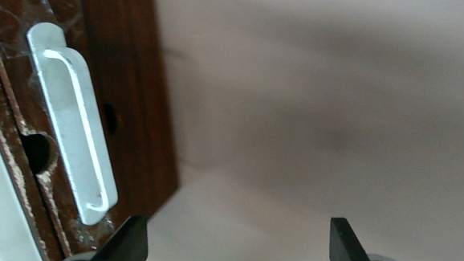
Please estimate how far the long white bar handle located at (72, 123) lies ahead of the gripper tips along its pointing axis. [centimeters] 14.7
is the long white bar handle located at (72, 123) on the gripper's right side no
